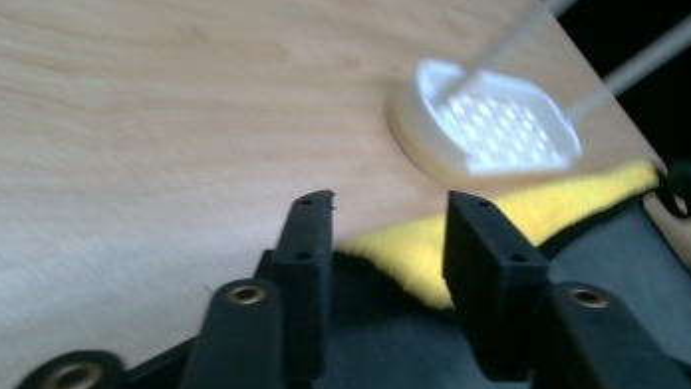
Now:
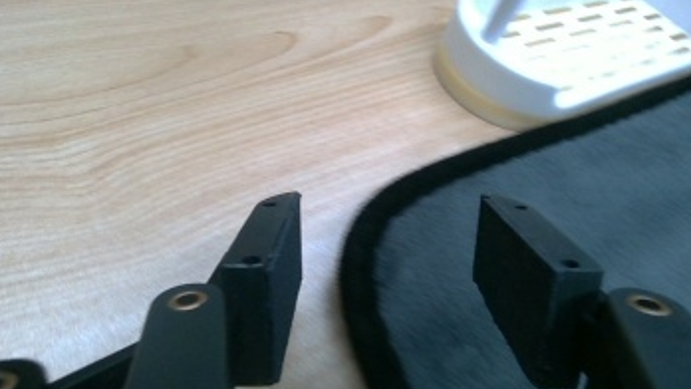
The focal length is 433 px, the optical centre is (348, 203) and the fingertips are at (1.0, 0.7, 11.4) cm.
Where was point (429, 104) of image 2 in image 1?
[378, 138]
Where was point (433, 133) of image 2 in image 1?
[377, 162]
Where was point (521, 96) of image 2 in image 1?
[446, 154]
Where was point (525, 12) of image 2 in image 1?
[457, 93]
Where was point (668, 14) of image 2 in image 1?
[544, 127]
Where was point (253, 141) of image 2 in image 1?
[243, 126]
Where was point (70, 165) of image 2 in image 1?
[86, 99]
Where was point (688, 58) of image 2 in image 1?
[550, 163]
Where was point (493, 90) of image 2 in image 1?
[428, 143]
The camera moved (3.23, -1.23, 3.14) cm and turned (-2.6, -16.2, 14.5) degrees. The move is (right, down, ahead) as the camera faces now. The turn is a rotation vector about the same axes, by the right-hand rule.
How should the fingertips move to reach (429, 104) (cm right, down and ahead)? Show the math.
Match in image 1: (378, 138)
Lens distortion: small
Corrected for the turn = (378, 138) rotated by (2.6, 16.2, -14.5) degrees = (485, 92)
Shift in x = 485 - 429 = 56 px
Pixels from centre = 485 - 348 = 137 px
Depth = (focal length * move right - pixels from centre * move ahead) / shift = (433 * 3.23 - 137 * 3.14) / 56 = (1398.59 - 430.18) / 56 = 968.41 / 56 = 17.3 cm
Right of the camera = (x - centre x) * depth / focal length = (429 - 348) * 17.3 / 433 = 3.2 cm
Down from the camera = (y - centre y) * depth / focal length = (104 - 203) * 17.3 / 433 = -4.0 cm
Offset = (right, down, depth) - fingertips = (3.2, -4.0, 17.3) - (1.0, 0.7, 11.4) = (2.2, -4.7, 5.9) cm
Is that point where the fingertips would close? no
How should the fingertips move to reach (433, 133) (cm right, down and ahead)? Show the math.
Match in image 1: (377, 162)
Lens distortion: small
Corrected for the turn = (377, 162) rotated by (2.6, 16.2, -14.5) degrees = (490, 117)
Shift in x = 490 - 433 = 57 px
Pixels from centre = 490 - 348 = 142 px
Depth = (focal length * move right - pixels from centre * move ahead) / shift = (433 * 3.23 - 142 * 3.14) / 57 = (1398.59 - 445.88) / 57 = 952.71 / 57 = 16.7 cm
Right of the camera = (x - centre x) * depth / focal length = (433 - 348) * 16.7 / 433 = 3.3 cm
Down from the camera = (y - centre y) * depth / focal length = (133 - 203) * 16.7 / 433 = -2.7 cm
Offset = (right, down, depth) - fingertips = (3.3, -2.7, 16.7) - (1.0, 0.7, 11.4) = (2.3, -3.4, 5.3) cm
Is that point where the fingertips would close? no
